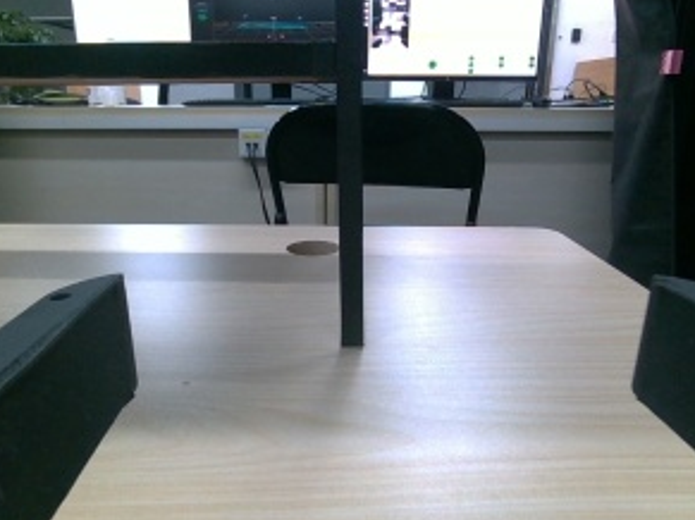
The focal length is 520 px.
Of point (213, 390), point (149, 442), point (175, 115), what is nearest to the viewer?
point (149, 442)

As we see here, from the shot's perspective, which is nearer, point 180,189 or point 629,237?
point 629,237

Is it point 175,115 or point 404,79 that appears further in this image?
point 404,79

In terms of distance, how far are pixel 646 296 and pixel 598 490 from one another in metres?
0.225

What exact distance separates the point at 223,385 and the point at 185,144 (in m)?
1.427

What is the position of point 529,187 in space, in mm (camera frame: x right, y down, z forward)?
(530, -214, 1534)

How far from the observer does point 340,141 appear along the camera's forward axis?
238mm

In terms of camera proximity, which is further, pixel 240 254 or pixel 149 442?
pixel 240 254

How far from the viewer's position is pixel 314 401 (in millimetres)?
225

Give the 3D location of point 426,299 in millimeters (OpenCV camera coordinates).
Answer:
(52, 26, 350)

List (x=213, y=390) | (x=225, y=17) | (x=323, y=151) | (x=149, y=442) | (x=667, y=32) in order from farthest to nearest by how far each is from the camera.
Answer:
(x=225, y=17) → (x=667, y=32) → (x=323, y=151) → (x=213, y=390) → (x=149, y=442)

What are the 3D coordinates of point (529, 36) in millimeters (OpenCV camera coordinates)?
(586, -723, 1686)

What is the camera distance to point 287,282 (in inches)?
15.31

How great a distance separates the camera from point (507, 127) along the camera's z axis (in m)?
1.490

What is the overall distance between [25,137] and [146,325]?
1.528m

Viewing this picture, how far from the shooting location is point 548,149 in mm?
1506

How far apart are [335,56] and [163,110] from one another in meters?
1.407

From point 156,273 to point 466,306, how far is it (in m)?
0.238

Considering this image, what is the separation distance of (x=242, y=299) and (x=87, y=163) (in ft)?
4.690

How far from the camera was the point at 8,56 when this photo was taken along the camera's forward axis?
249mm

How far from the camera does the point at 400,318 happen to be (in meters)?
0.319

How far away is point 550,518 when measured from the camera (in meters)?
0.161

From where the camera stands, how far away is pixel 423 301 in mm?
347
